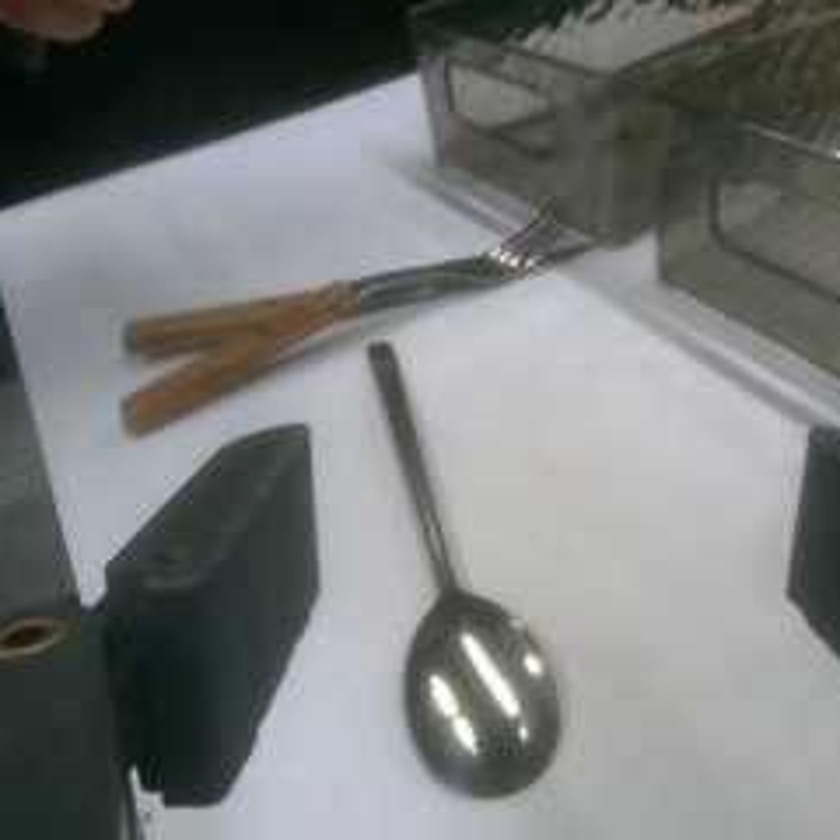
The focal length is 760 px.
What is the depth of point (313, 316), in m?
0.298
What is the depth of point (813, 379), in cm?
26.1
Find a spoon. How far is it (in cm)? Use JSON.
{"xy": [477, 673], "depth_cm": 19.4}
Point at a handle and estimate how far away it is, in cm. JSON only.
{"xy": [236, 358], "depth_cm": 29.0}
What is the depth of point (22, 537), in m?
1.134
